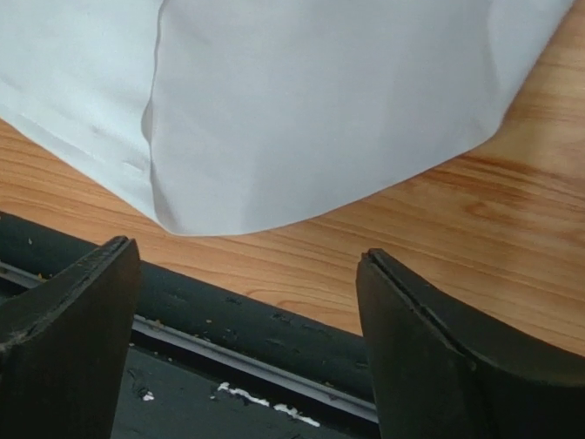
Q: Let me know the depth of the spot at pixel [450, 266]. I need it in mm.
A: 177mm
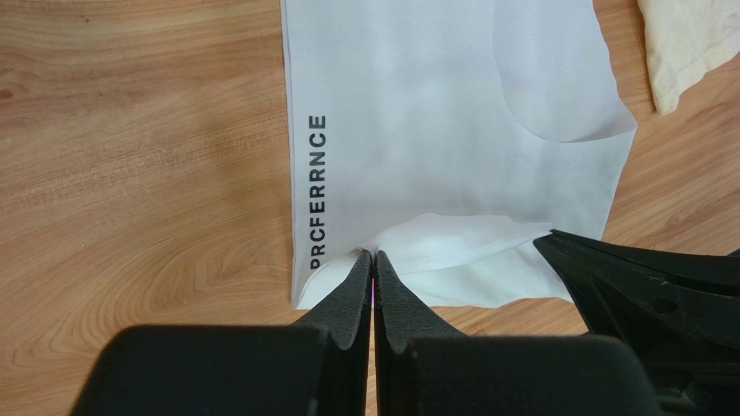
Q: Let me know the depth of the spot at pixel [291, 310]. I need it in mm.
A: 205mm
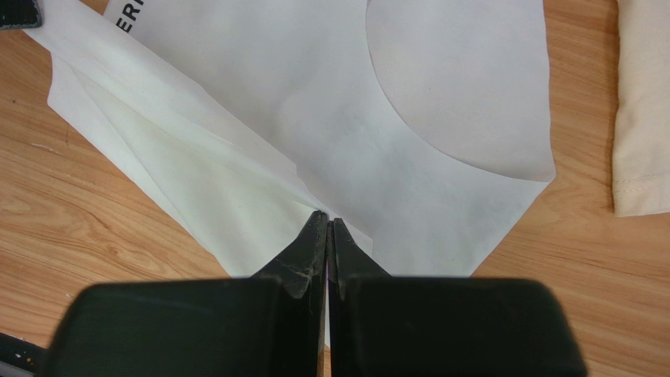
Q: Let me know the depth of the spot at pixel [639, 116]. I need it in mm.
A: 145mm
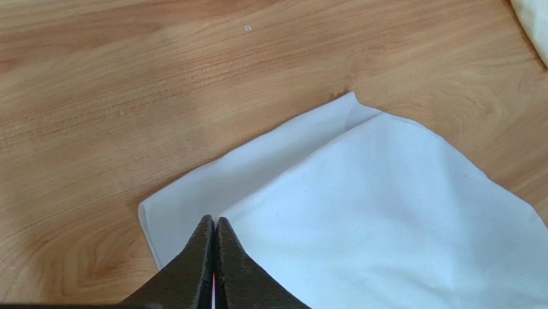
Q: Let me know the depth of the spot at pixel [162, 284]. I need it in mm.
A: 88mm
